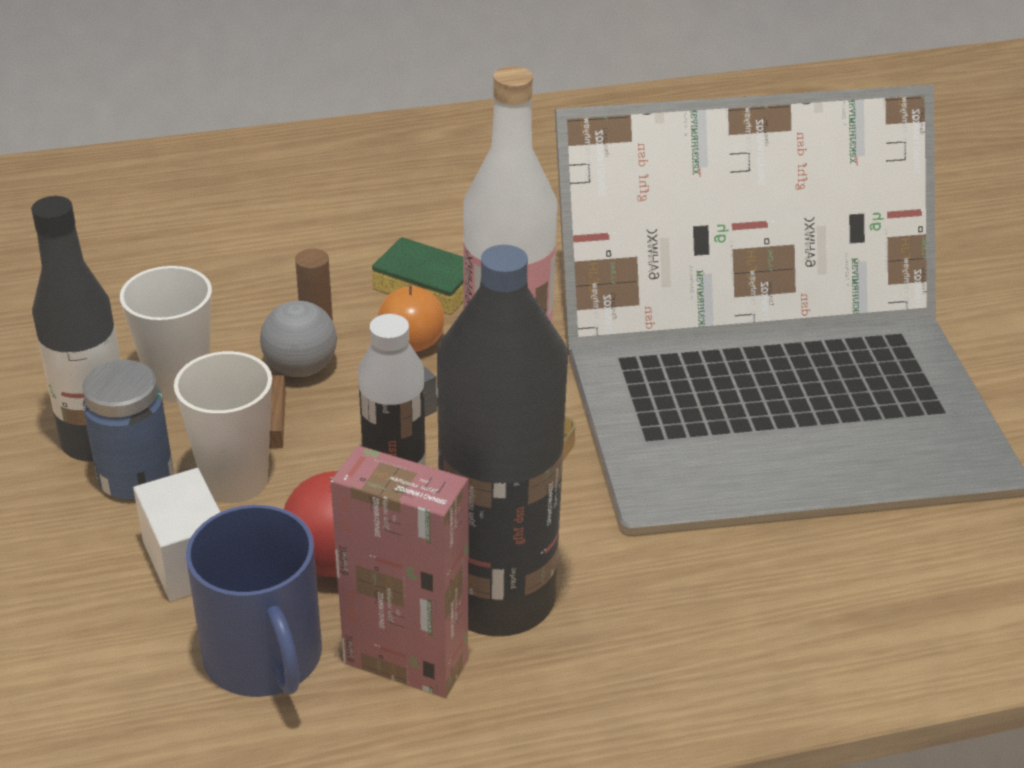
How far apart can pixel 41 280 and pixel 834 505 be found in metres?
0.647

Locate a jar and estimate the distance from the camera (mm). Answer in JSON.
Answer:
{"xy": [126, 427], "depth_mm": 1243}

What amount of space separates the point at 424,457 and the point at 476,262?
6.53 inches

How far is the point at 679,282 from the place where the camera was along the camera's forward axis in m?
1.444

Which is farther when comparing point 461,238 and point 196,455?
point 461,238

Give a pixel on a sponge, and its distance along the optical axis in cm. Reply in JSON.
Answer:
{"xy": [421, 271], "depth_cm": 149.9}

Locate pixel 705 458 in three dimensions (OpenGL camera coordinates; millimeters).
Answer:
(160, -61, -1331)

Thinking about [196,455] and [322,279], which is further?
[322,279]

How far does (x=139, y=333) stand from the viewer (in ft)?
4.398

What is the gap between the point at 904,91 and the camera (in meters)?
1.442

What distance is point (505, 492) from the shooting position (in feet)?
3.609

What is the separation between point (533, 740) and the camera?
1.121 metres

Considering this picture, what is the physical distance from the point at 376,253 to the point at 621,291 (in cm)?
26.8

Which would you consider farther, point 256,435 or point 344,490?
point 256,435

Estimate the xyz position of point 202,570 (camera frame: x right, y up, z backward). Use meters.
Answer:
(-0.220, -0.132, -1.145)

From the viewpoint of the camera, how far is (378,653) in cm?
114.7

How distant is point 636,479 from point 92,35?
96.15 inches

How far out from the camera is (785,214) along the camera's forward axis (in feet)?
4.745

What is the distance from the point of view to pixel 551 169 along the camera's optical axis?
1.691 metres
